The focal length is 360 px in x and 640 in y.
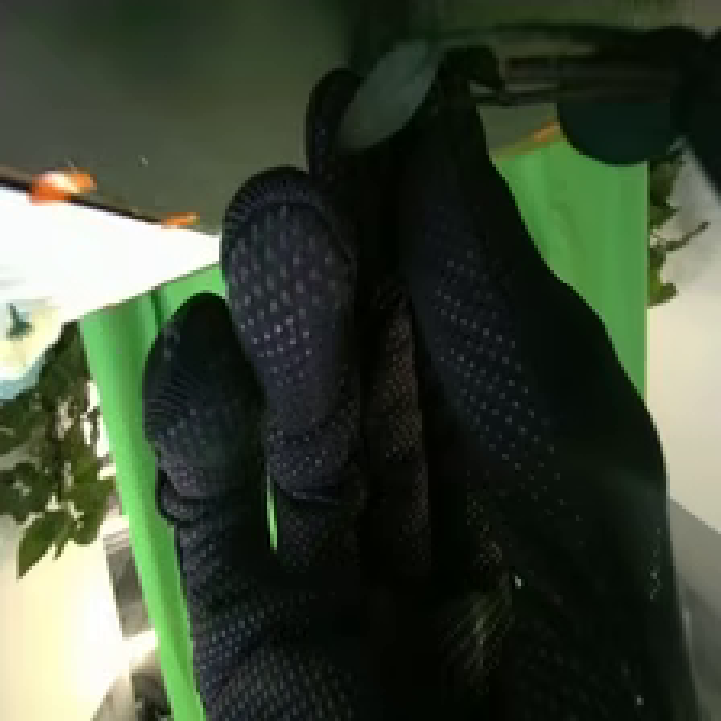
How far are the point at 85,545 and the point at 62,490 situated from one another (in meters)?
0.302

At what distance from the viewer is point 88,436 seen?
8.210 feet

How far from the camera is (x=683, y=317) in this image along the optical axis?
96.44 inches

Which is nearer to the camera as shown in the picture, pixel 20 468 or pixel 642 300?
pixel 642 300

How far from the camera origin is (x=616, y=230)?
127.8cm

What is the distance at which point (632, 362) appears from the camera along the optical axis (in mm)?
1344

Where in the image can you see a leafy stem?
(391,98)

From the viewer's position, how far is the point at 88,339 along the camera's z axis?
3.959 feet

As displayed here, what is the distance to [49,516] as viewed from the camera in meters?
2.378

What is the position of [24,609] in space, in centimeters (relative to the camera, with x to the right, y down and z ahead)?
(-217.7, 90.8, 231.6)

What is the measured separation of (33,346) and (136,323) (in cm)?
112.9

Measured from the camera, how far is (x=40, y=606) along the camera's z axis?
2.415 meters

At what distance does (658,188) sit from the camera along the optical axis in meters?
2.354

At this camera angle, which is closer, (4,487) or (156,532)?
(156,532)

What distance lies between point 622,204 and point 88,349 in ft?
6.063

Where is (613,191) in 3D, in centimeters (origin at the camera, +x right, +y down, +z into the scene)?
(87.2, -32.8, 126.2)

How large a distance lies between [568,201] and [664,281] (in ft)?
5.607
